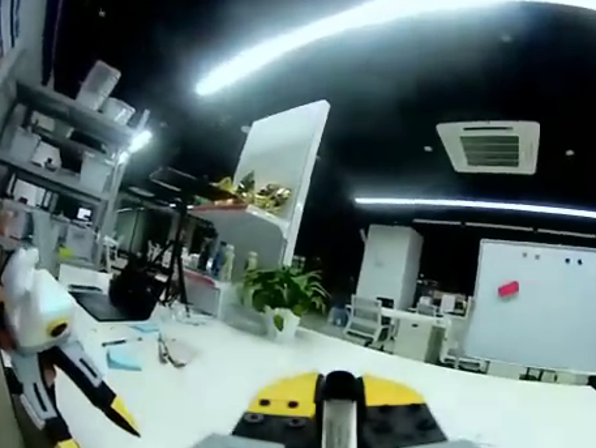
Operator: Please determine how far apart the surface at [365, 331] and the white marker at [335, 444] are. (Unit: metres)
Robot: 3.512
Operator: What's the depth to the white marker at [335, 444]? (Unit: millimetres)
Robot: 106
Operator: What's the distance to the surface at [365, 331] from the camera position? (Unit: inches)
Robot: 128.9
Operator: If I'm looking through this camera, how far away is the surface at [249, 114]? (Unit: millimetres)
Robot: 3174
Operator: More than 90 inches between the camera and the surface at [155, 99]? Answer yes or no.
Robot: yes
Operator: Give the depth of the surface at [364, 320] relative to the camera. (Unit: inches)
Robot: 131.3
